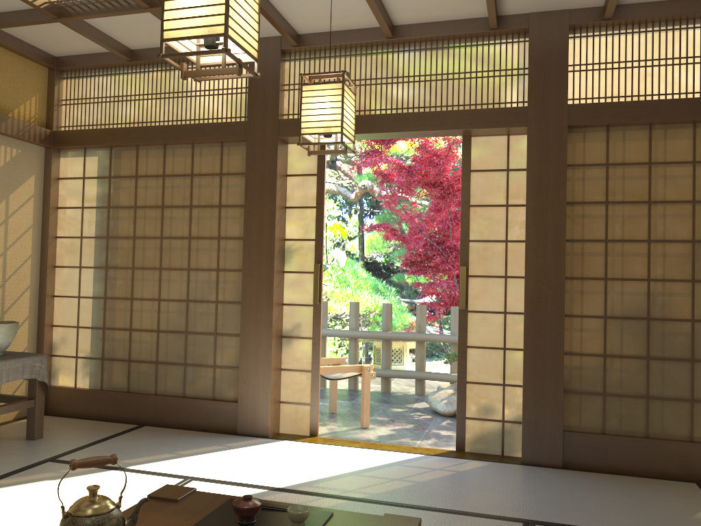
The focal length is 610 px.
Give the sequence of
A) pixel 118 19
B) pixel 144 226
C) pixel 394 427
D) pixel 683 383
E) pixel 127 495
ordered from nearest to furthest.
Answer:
1. pixel 127 495
2. pixel 683 383
3. pixel 118 19
4. pixel 144 226
5. pixel 394 427

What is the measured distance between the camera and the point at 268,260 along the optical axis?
4517 millimetres

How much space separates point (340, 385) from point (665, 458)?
15.4 feet

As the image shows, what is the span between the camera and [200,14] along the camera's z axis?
5.84 feet

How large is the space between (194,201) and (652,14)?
347 cm

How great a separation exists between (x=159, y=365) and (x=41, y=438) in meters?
0.96

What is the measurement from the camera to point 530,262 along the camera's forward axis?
4.00 m

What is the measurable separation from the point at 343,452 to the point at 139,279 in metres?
2.17

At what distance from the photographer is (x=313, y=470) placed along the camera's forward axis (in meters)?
3.70

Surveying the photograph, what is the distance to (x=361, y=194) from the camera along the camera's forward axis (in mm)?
10649

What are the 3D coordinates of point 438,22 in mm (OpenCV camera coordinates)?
(614, -1681, 4240)

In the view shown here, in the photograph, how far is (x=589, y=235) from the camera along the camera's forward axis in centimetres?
400

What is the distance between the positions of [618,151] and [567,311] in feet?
3.62

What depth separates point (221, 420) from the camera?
4623 mm

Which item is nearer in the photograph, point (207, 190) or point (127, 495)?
point (127, 495)

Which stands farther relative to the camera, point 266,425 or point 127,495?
point 266,425

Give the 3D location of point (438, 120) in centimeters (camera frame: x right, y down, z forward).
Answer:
(61, -99, 421)

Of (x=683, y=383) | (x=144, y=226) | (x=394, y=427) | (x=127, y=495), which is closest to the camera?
(x=127, y=495)

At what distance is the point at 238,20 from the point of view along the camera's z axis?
1828mm

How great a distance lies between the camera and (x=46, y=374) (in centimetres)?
426

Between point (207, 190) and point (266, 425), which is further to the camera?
point (207, 190)

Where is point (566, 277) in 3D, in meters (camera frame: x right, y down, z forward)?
(1.43, 0.10, 4.02)

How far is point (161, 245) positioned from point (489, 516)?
10.5ft
